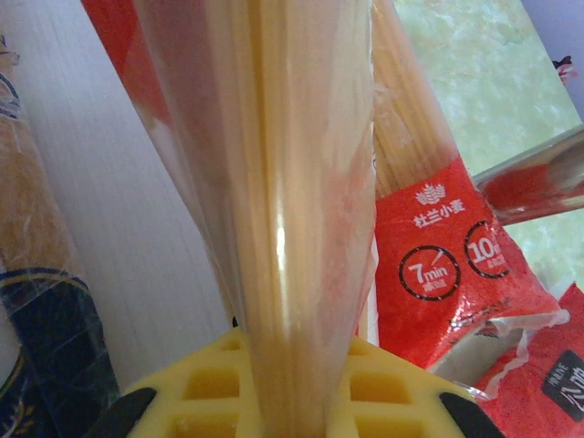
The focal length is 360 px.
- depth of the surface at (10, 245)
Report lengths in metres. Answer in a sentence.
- The depth of the surface at (10, 245) is 0.092 metres.
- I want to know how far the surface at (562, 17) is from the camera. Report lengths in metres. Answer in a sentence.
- The z-distance from the camera to the surface at (562, 17) is 0.427 metres.
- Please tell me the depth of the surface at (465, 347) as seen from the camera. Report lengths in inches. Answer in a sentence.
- The camera sees the surface at (465, 347) at a depth of 10.2 inches.
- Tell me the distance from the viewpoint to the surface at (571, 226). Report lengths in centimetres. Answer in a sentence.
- The camera is separated from the surface at (571, 226) by 35.0 centimetres.
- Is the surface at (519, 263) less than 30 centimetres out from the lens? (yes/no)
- Yes
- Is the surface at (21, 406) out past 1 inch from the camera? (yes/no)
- Yes
